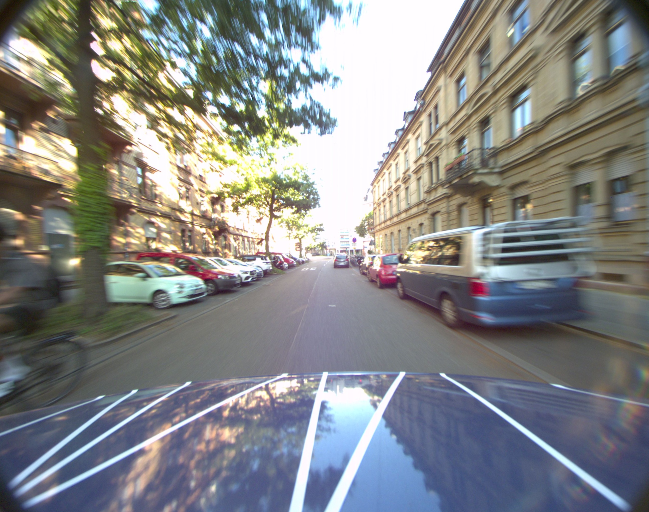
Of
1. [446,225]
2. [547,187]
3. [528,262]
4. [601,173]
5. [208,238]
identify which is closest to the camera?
[528,262]

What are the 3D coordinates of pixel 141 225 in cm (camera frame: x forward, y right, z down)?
(1478, -1195, -215)

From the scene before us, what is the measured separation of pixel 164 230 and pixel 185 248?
2.87 meters

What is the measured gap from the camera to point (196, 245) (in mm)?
20859

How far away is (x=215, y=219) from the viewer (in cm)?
2410

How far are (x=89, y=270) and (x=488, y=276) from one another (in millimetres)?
7589

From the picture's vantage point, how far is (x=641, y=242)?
5.52 meters

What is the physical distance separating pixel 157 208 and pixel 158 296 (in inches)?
497

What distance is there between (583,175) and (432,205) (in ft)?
31.5

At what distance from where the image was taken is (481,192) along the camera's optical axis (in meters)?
11.3

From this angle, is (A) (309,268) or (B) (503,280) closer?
(B) (503,280)

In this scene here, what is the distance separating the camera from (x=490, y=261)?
3581mm

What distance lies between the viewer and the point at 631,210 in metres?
5.97

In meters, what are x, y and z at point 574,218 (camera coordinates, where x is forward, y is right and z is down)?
(7.25, 7.89, -1.26)

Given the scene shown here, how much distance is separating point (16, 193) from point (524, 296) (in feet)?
54.2

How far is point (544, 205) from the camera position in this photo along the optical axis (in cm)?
810

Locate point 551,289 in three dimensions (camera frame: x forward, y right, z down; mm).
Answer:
(3441, 3403, 468)

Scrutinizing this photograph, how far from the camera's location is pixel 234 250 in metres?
30.0

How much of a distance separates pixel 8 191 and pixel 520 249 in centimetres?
1628

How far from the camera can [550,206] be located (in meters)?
7.78

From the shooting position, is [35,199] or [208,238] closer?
[35,199]

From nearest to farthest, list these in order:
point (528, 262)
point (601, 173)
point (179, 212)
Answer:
point (528, 262), point (601, 173), point (179, 212)
